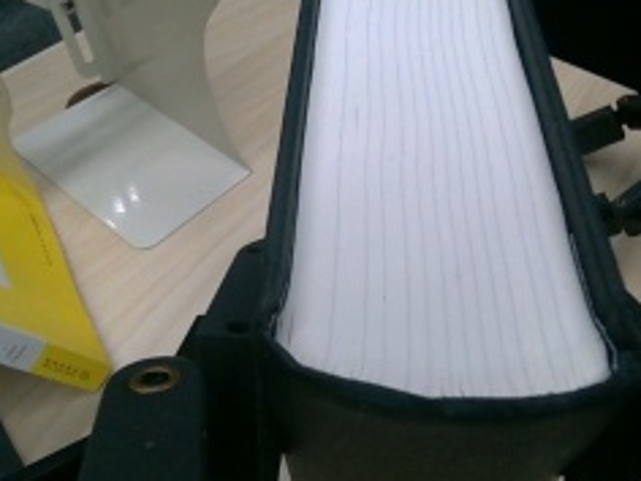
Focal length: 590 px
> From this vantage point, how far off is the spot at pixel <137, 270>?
32.3 cm or so.
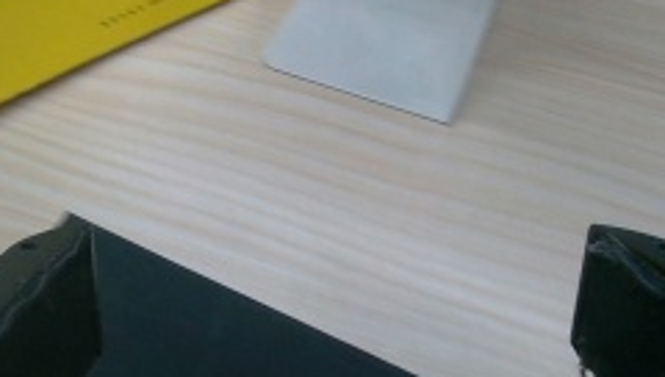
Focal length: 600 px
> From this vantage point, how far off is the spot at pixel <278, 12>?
27.3 cm or so.
